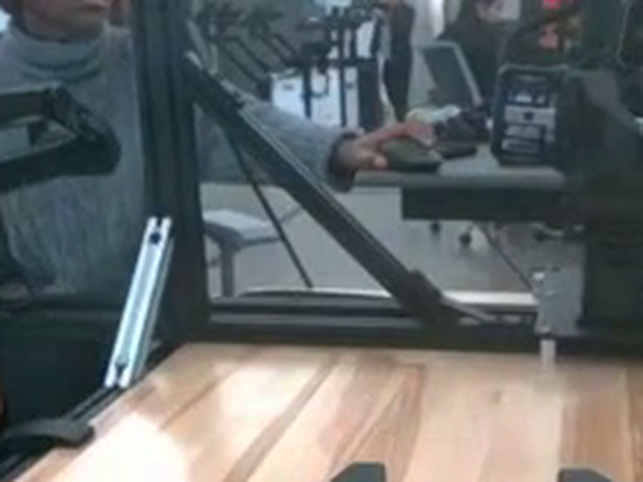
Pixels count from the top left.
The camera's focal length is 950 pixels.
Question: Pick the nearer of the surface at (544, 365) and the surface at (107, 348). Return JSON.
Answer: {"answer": "surface at (544, 365)"}

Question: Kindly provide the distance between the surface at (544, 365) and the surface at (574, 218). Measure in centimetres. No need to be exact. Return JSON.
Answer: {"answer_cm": 11}

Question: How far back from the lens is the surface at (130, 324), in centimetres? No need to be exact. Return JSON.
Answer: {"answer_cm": 76}

